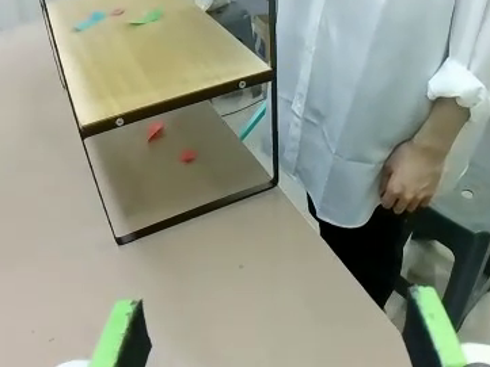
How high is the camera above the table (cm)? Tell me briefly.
The lens's height over the table is 40.9 centimetres.
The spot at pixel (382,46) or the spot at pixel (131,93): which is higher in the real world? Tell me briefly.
The one that's higher is the spot at pixel (131,93).
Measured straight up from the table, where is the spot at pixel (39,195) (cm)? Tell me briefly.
The spot at pixel (39,195) is 0.0 centimetres above the table.
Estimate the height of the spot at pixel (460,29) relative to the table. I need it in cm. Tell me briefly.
Relative to the table, the height of the spot at pixel (460,29) is 17.6 centimetres.
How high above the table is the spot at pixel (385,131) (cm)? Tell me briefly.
The spot at pixel (385,131) is 1.9 centimetres above the table.
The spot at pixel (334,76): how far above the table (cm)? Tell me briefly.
Relative to the table, the height of the spot at pixel (334,76) is 6.7 centimetres.
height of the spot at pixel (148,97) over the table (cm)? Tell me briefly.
The spot at pixel (148,97) is 16.0 centimetres above the table.
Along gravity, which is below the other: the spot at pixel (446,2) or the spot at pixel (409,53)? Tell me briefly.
The one that's lower is the spot at pixel (409,53).
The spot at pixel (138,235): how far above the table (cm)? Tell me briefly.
The spot at pixel (138,235) is 0.0 centimetres above the table.
